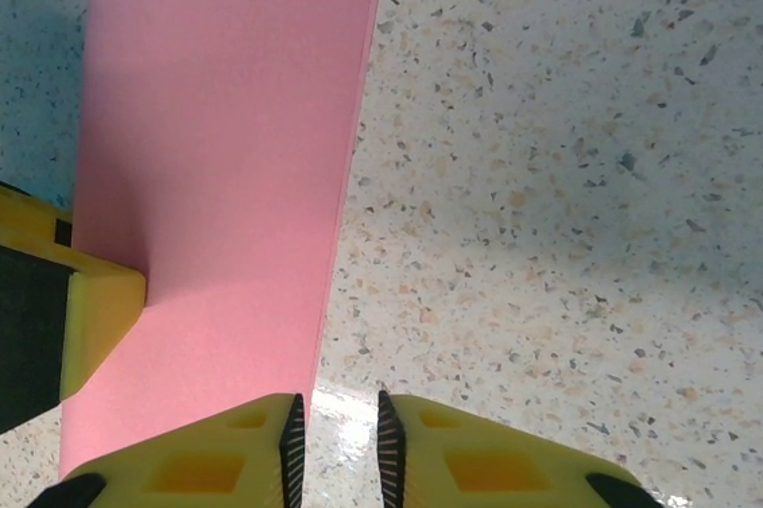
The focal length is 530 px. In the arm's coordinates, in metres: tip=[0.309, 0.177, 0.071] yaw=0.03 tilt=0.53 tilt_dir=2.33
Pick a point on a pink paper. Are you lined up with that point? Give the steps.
Pink paper: pixel (225, 62)
Spot straight below the gripper: (421, 329)
Error right in the image ≈ -0.056 m
Error up in the image ≈ 0.079 m
Image right, in the arm's axes = (cos(yaw), sin(yaw)) = (cos(0.03), sin(0.03)) = (1.000, 0.030)
Image up, in the arm's axes = (-sin(yaw), cos(yaw)) = (-0.030, 1.000)
Move = error right * image right + error up * image up = -0.056 * (1.000, 0.030) + 0.079 * (-0.030, 1.000) = (-0.058, 0.077) m
Target = tip + move = (0.309, 0.177) + (-0.058, 0.077) = (0.251, 0.254) m
Length of the move = sqrt((-0.058)^2 + 0.077^2) = 0.096 m
Lined up (within 0.02 m)? 0.096 >= 0.02, so no
